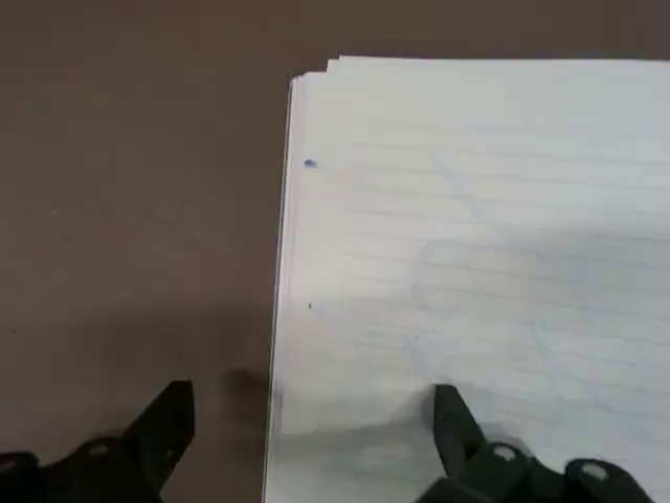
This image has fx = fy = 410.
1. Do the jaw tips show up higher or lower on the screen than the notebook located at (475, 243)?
lower
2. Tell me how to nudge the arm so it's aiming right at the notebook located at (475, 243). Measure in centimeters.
right 5.7 cm, then up 5.7 cm
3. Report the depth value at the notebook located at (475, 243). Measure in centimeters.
14.2 cm
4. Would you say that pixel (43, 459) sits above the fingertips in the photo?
no
